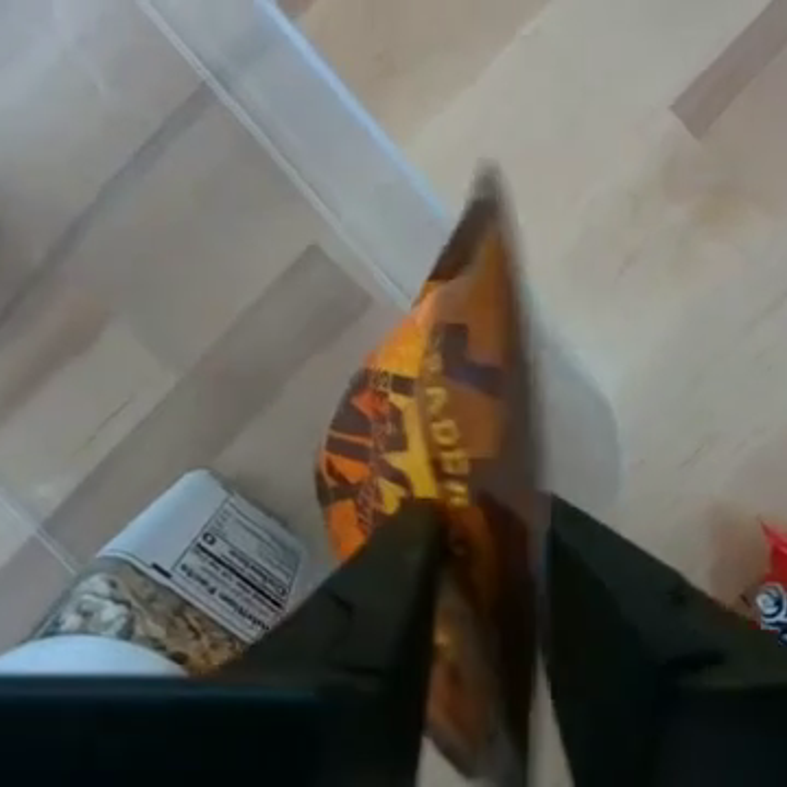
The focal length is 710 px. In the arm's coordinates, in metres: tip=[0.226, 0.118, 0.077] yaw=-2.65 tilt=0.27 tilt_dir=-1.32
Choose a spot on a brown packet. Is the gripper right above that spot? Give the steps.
Brown packet: pixel (433, 429)
Where the gripper would land: (482, 523)
Gap right in the picture ≈ -0.008 m
Gap up in the picture ≈ 0.015 m
Picture right, in the arm's axes = (cos(yaw), sin(yaw)) = (cos(-2.65), sin(-2.65)) = (-0.882, -0.472)
Picture up, in the arm's axes = (-sin(yaw), cos(yaw)) = (0.472, -0.882)
Move = gap right × picture right + gap up × picture up = -0.008 × (-0.882, -0.472) + 0.015 × (0.472, -0.882) = (0.014, -0.009) m
Target = tip + move = (0.226, 0.118) + (0.014, -0.009) = (0.240, 0.109) m
Distance to move = √(0.014² + (-0.009)²) = 0.017 m
Lined up (within 0.02 m)? 0.017 < 0.02, so yes
